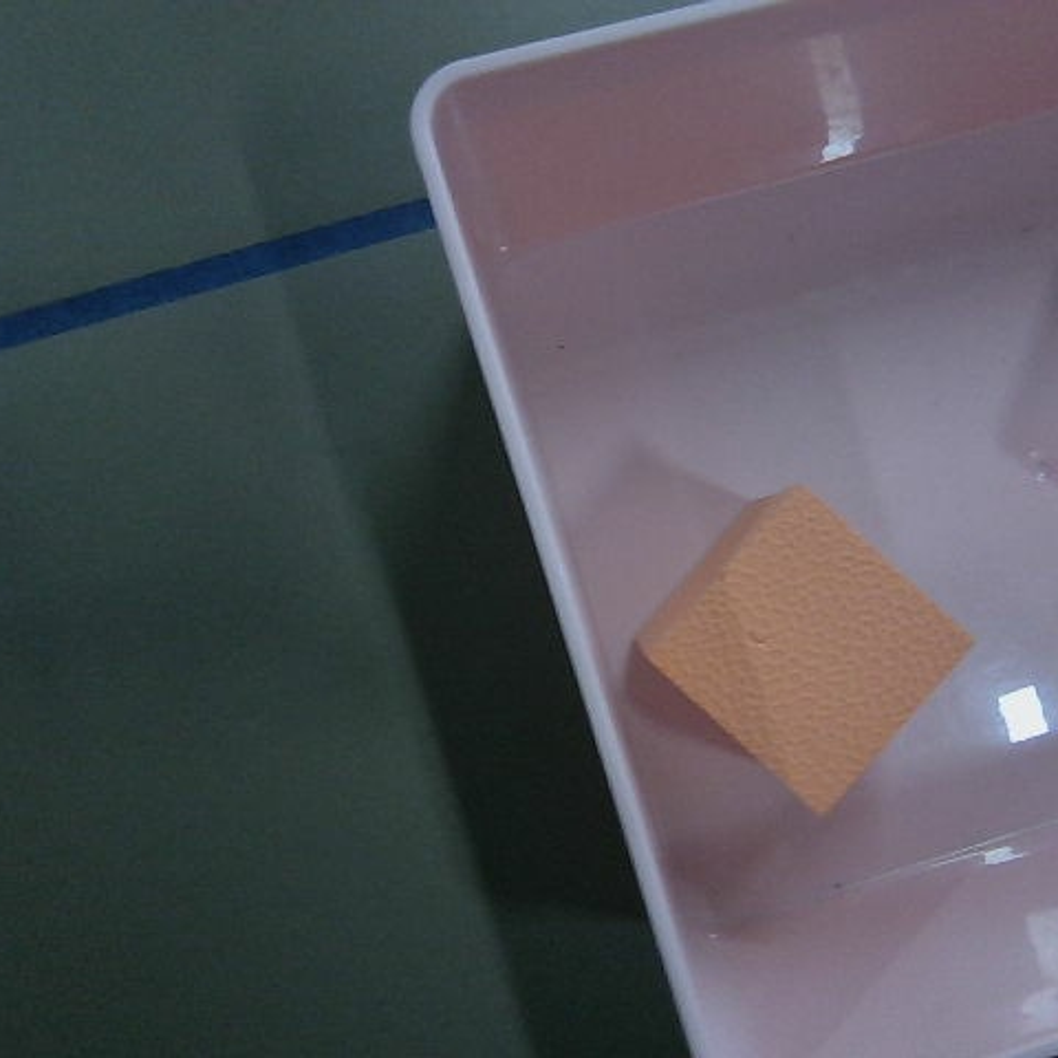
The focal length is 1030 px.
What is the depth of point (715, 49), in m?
0.23
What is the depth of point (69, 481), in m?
0.32
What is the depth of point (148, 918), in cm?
31.6
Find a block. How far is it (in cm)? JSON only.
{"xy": [799, 638], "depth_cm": 26.4}
